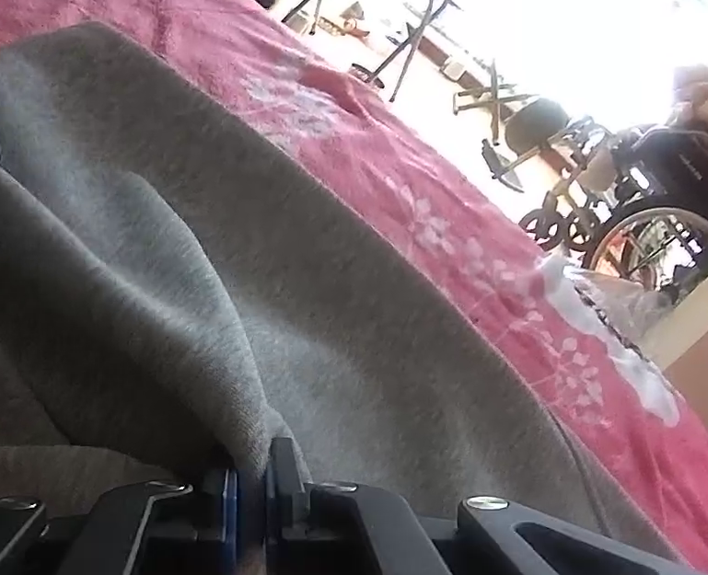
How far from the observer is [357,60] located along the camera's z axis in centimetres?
235.6

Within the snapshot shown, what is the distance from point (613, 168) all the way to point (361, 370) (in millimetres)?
1812

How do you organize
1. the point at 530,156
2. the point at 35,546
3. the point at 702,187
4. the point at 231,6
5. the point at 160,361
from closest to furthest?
the point at 35,546 < the point at 160,361 < the point at 231,6 < the point at 702,187 < the point at 530,156

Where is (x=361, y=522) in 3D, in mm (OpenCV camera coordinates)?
(2, 31, 88)

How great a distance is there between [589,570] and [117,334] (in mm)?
110

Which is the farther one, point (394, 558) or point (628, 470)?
point (628, 470)

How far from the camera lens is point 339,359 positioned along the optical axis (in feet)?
0.886

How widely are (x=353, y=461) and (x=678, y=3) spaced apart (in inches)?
116.25

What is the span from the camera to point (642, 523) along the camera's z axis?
11.72 inches

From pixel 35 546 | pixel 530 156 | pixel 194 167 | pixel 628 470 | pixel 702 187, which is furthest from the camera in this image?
pixel 530 156

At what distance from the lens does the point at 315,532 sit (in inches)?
3.78

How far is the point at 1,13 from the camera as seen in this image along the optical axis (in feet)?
1.113

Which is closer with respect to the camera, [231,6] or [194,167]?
[194,167]

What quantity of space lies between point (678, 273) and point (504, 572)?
74.67 inches

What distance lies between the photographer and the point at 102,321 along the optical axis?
0.148 meters

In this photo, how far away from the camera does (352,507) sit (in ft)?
0.309

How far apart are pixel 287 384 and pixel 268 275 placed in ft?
0.180

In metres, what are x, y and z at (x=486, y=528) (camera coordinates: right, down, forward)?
(0.017, 0.030, 0.082)

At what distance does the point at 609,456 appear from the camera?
0.399 meters

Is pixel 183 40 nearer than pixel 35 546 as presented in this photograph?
No

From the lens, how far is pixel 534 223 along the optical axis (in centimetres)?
202.7

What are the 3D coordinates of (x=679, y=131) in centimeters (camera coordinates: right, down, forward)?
(88.6, -41.3, 166.6)
